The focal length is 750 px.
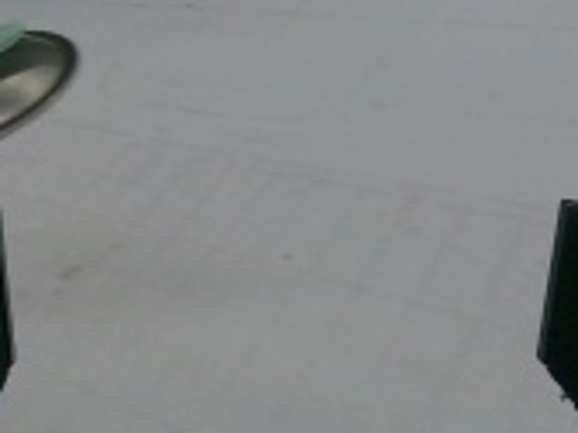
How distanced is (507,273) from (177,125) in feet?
0.561

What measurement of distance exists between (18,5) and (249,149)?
288 millimetres

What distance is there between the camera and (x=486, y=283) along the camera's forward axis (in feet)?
0.800

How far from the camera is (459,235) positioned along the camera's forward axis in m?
0.262

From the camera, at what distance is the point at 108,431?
0.220 meters

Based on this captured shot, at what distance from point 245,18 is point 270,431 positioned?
0.910 feet

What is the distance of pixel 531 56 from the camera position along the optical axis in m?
0.343

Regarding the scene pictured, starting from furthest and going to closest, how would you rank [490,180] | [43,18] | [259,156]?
[43,18], [259,156], [490,180]

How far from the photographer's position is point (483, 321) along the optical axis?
0.232 m

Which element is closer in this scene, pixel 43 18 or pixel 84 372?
pixel 84 372

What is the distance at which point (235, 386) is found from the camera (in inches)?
8.92

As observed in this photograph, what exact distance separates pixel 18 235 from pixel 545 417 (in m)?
0.210

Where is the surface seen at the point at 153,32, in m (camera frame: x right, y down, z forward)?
(-0.081, -0.109, 0.438)

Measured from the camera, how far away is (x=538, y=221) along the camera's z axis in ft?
0.857

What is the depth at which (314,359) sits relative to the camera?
23.1 cm

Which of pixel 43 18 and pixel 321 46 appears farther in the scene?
pixel 43 18

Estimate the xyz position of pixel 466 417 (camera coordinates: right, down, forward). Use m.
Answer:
(0.047, 0.054, 0.208)

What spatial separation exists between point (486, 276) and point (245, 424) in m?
0.090

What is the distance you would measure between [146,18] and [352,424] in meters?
0.321

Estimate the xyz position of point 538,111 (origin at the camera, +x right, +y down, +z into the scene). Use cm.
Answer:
(9.8, -4.2, 31.1)

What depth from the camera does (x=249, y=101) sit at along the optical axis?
35.5 cm

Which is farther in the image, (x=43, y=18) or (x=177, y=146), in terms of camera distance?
(x=43, y=18)

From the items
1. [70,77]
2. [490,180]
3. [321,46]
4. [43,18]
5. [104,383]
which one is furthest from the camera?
[43,18]
